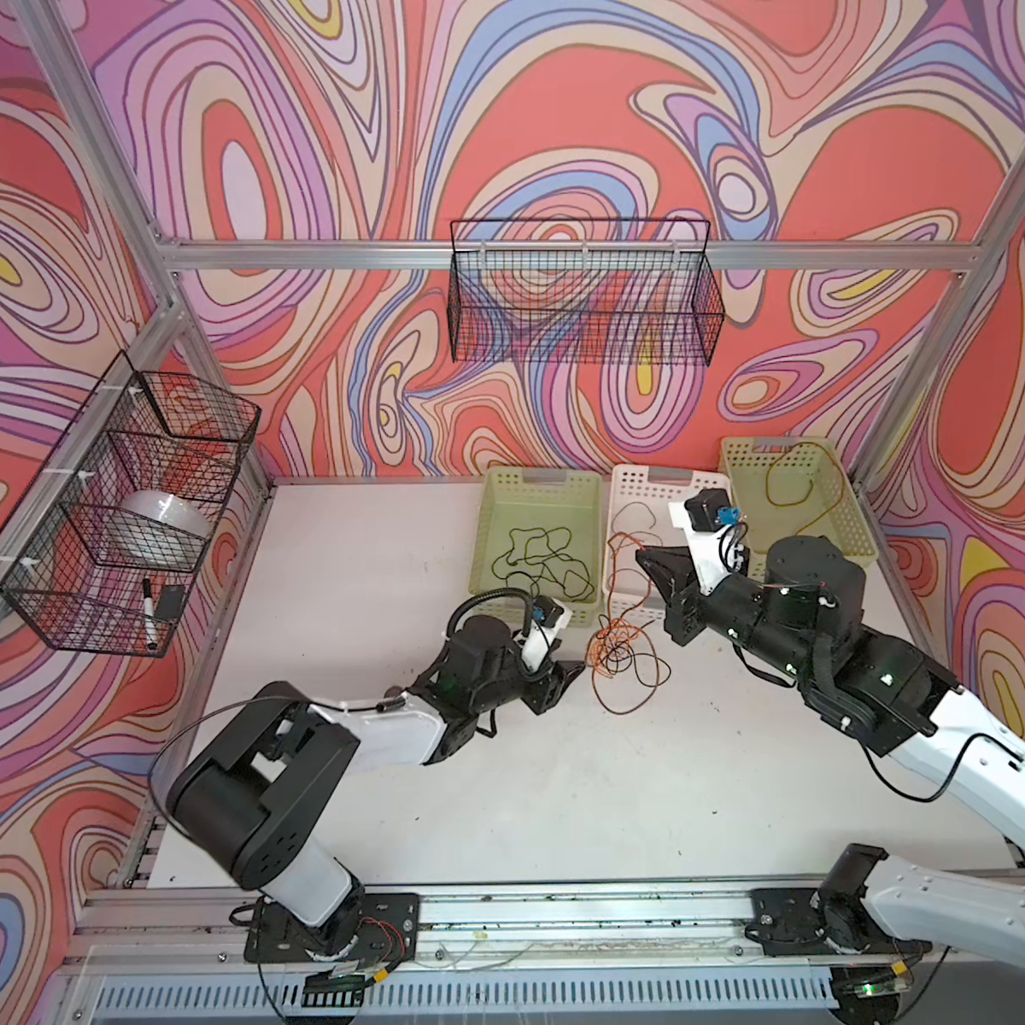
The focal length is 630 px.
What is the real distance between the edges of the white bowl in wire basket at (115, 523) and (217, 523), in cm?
10.2
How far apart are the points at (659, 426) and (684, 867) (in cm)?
75.6
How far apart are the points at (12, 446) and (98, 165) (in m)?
0.402
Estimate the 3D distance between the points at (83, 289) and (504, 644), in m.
0.690
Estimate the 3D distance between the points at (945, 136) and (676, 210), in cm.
35.3
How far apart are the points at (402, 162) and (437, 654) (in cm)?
66.6
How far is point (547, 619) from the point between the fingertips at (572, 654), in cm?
13.8
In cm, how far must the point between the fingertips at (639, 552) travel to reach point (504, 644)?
18.7
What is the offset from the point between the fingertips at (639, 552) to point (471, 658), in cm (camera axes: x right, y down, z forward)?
-18.2, 11.7, 2.5
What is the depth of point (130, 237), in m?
0.872
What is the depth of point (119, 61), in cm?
74.9
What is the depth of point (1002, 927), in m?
0.512
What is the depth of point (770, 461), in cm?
124.5
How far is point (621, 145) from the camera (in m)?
0.849
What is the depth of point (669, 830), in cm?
82.1
